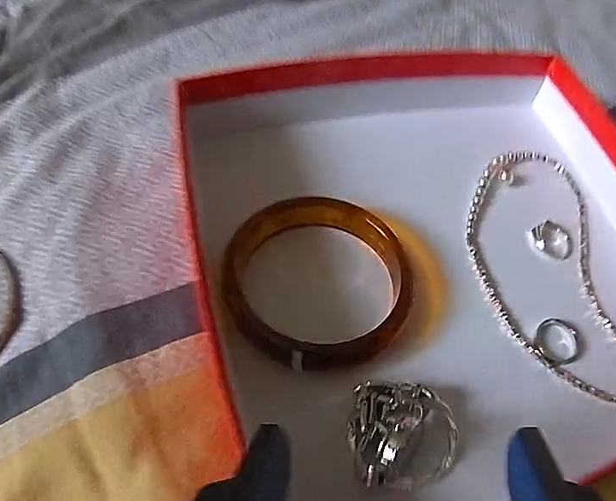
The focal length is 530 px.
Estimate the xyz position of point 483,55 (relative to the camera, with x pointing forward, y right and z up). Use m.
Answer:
(0.253, 0.088, 0.105)

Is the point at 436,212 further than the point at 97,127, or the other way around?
the point at 97,127

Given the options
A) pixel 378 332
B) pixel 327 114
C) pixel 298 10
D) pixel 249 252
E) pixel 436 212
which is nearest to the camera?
pixel 378 332

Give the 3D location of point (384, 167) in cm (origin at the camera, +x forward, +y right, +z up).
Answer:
(24.9, 3.6, 4.0)

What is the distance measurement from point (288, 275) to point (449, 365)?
0.238ft

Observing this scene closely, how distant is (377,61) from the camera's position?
24.4 cm

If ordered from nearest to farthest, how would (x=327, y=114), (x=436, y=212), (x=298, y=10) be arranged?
(x=436, y=212) → (x=327, y=114) → (x=298, y=10)

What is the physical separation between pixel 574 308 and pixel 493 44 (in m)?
0.207

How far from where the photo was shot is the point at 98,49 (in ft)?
1.031

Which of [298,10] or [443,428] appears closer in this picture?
[443,428]

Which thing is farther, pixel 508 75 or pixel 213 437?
pixel 508 75

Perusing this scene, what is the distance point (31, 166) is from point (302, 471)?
0.204m

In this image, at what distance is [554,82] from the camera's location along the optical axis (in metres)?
0.266

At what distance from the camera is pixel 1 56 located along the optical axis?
318 mm

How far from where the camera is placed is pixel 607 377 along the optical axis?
0.627 feet

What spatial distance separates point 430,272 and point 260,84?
4.59 inches

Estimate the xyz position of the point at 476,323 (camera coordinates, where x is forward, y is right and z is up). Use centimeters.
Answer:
(20.4, 6.8, -2.9)

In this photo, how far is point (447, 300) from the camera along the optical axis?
0.209 metres

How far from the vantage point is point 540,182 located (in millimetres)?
253

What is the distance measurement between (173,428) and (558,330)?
159 mm

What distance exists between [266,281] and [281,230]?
0.026 meters

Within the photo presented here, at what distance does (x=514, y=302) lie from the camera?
21.1 cm

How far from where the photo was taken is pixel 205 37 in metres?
0.316
